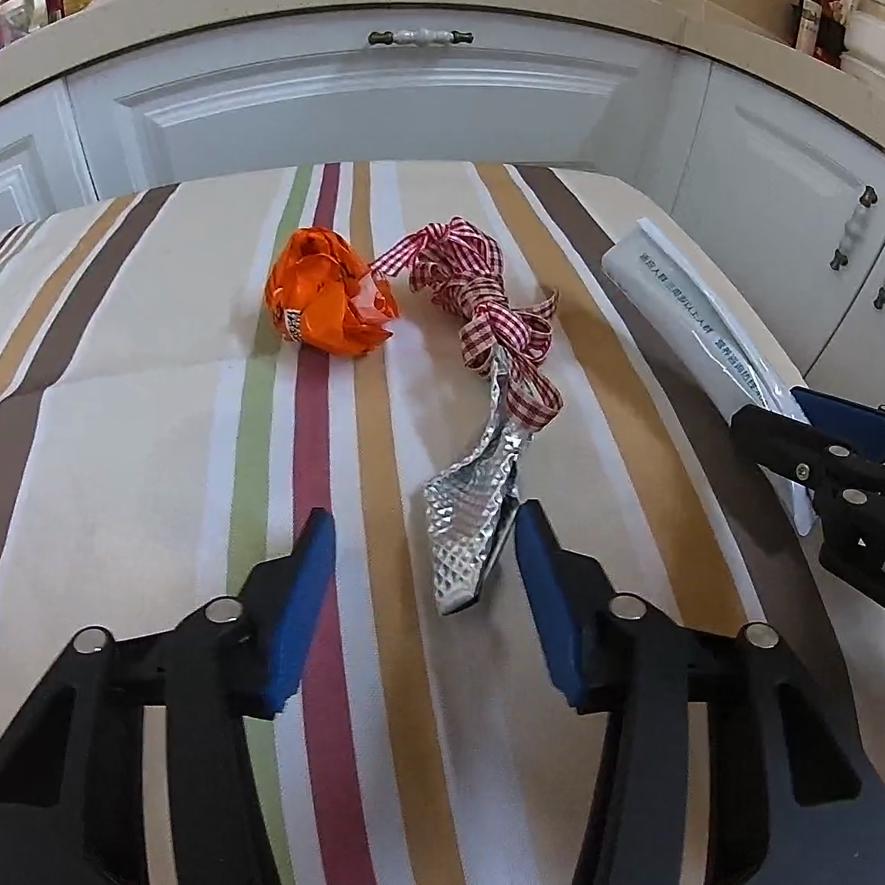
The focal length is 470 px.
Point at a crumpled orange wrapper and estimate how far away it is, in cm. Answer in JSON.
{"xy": [325, 301], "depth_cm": 15.9}
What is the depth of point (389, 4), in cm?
36.8
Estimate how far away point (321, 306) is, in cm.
15.9
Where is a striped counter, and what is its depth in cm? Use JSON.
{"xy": [110, 362], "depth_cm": 17.4}
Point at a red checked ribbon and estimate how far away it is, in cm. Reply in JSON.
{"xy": [479, 308], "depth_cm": 16.7}
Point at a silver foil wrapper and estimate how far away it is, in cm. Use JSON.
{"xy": [472, 516], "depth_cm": 12.3}
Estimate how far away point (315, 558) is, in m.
0.10
